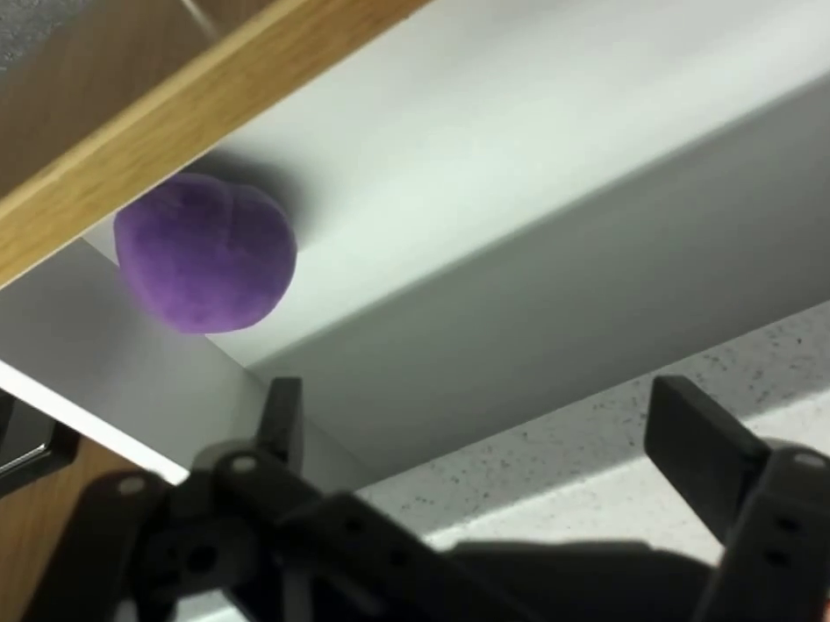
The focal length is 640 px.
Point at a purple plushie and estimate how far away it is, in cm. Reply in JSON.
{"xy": [204, 253], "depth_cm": 26.1}
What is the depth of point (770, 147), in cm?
32.0
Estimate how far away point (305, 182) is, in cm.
31.1
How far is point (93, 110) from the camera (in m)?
0.164
